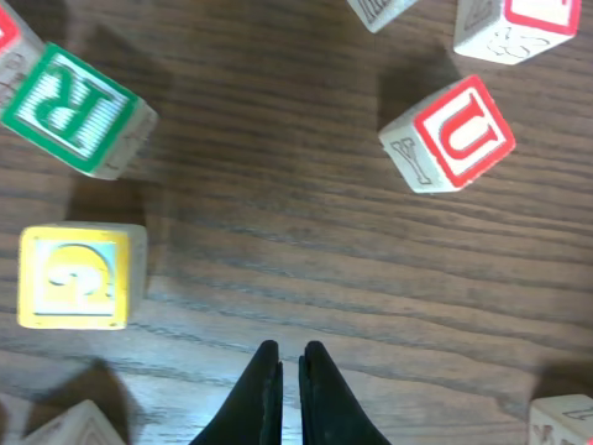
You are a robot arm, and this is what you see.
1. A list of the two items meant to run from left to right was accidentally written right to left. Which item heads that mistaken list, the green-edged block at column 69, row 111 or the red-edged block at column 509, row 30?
the red-edged block
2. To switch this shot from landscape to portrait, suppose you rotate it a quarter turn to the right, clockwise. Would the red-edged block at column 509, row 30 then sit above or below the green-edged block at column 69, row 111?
below
